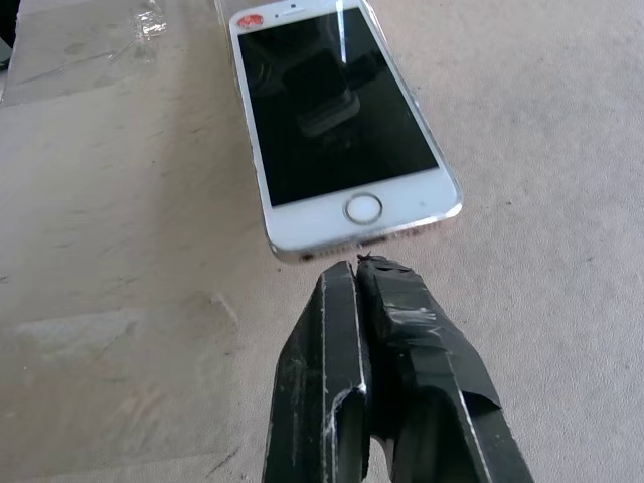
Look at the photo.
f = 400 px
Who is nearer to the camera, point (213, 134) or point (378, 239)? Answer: point (378, 239)
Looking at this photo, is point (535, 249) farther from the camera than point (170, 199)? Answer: no
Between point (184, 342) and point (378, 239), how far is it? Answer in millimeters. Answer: 72
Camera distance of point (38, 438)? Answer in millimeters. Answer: 125
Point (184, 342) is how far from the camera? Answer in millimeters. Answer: 130
